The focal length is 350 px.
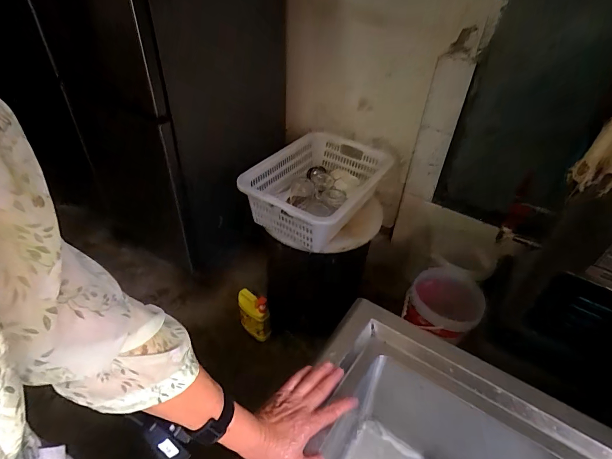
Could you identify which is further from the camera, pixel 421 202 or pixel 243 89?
pixel 421 202

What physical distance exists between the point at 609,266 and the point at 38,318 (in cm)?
94.9

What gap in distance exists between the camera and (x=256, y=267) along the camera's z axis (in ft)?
4.89

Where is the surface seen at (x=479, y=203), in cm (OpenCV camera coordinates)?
(68.2, -10.4, 138.1)

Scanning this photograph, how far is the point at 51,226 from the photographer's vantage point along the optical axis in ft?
0.64

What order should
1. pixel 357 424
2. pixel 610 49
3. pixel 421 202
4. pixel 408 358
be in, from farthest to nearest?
pixel 421 202
pixel 610 49
pixel 357 424
pixel 408 358

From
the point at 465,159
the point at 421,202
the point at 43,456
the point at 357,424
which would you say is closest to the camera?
the point at 43,456

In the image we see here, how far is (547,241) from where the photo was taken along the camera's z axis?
878 mm

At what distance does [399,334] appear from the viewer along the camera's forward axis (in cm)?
63.3

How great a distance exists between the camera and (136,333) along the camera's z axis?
0.31m

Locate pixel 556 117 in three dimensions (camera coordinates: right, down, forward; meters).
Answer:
(0.774, -0.346, 1.085)

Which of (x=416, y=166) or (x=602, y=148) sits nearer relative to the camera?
(x=602, y=148)

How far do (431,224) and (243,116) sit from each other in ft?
2.96

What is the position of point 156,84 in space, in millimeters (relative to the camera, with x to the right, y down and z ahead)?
(-511, -495, 1197)

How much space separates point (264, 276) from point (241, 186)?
1.654 feet

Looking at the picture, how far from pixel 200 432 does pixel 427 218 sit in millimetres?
1337

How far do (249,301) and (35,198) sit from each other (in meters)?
1.28

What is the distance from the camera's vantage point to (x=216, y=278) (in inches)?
60.72

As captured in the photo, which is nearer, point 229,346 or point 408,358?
point 408,358

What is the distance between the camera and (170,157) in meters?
1.35

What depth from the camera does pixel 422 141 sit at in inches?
54.58

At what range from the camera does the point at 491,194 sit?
4.412 feet

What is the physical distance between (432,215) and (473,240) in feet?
0.65
